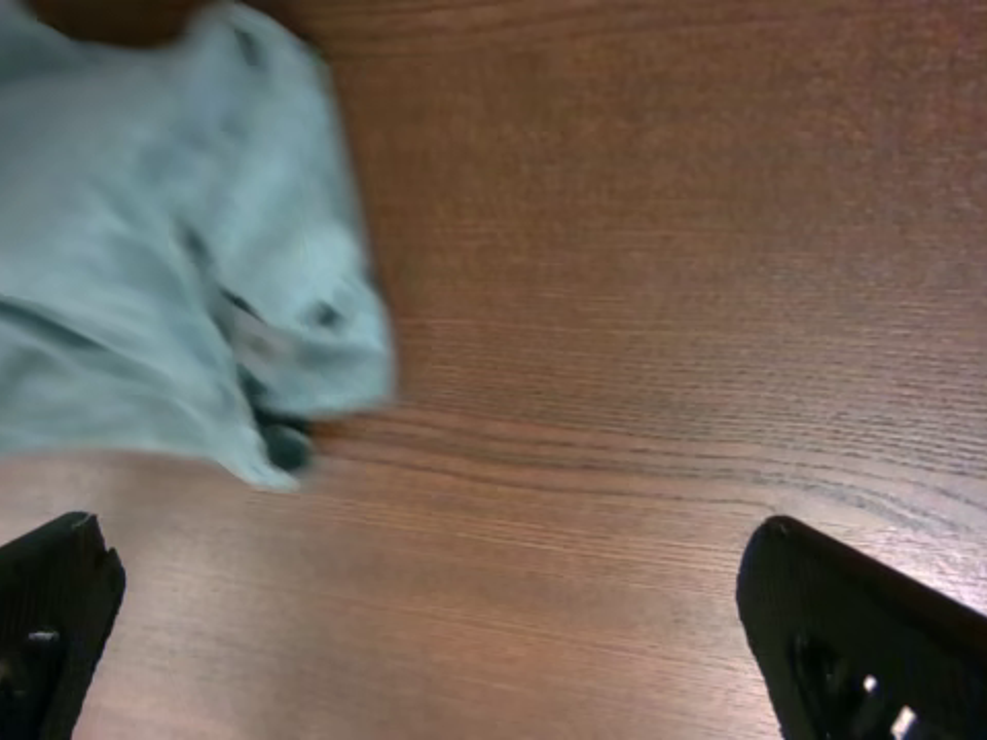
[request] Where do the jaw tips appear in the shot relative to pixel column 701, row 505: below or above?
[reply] Below.
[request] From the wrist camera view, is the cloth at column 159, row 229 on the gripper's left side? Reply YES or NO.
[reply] YES.
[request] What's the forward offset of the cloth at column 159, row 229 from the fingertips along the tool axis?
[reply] About 18.1 centimetres.
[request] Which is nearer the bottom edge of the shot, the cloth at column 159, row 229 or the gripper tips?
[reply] The gripper tips.
